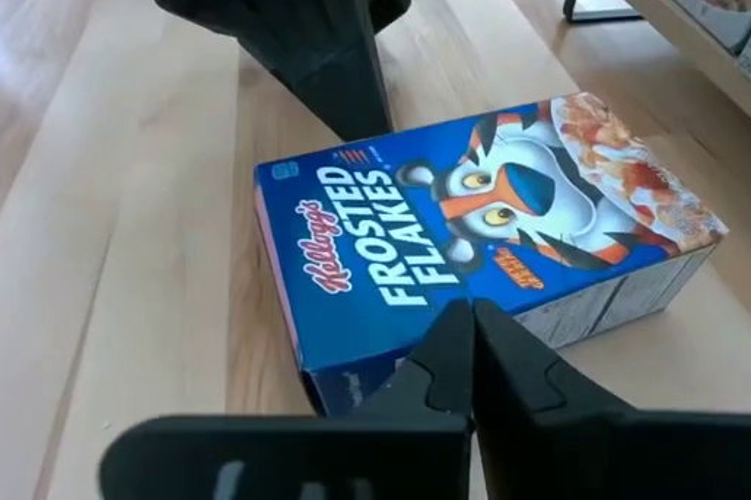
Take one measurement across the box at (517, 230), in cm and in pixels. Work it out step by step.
Real size ≈ 13.0 cm
Opposite edges: (280, 294), (682, 186)
Size in pixels = sqrt((682 - 280)^2 + (294 - 186)^2) = 416 px
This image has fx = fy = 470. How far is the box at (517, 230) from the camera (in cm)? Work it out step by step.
Depth = focal length * real size / size in pixels = 470 * 13.0 / 416 = 14.7 cm
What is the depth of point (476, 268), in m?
0.132
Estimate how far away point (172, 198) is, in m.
0.188
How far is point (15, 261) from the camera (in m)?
0.167
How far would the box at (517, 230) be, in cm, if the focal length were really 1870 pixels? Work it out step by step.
Depth = focal length * real size / size in pixels = 1870 * 13.0 / 416 = 58.4 cm
